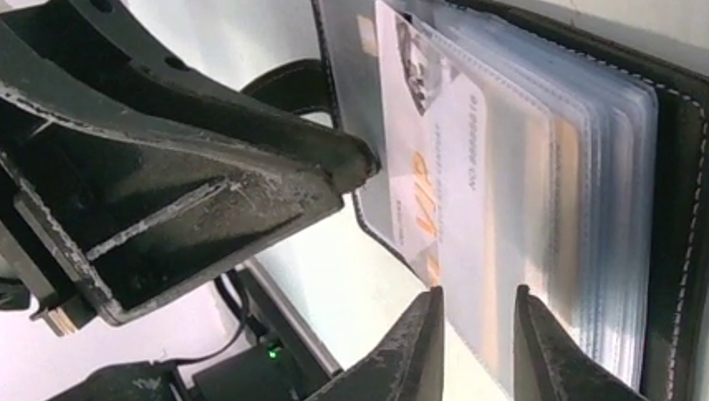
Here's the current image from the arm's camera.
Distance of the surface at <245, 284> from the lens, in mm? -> about 535 millimeters
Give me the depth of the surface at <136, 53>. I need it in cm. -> about 25.6 centimeters
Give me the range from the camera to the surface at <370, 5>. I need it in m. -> about 0.197 meters
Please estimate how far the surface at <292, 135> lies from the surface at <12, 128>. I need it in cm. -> about 8.0 centimeters
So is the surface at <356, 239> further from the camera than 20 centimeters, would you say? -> yes
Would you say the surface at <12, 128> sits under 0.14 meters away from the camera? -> no
